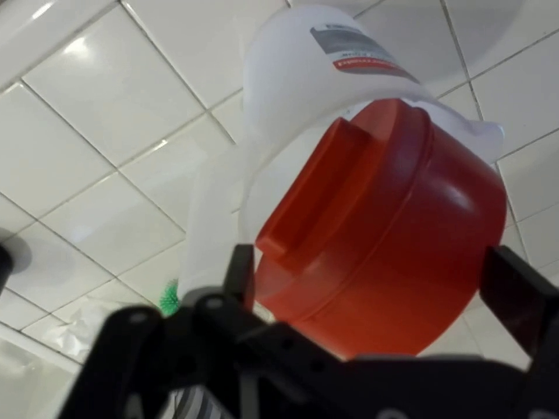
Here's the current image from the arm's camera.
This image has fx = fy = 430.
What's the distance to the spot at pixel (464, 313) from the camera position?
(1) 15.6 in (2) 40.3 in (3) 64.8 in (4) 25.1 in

(4) 25.1 in

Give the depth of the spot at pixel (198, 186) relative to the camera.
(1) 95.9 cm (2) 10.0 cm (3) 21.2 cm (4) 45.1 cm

(4) 45.1 cm

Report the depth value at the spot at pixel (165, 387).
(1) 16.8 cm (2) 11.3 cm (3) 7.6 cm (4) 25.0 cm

(2) 11.3 cm

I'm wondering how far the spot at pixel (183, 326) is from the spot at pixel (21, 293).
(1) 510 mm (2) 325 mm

(1) 510 mm

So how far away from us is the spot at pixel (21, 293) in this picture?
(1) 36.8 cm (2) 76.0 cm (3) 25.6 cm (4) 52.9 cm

(4) 52.9 cm

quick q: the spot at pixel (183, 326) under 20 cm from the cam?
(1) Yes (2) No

(1) Yes

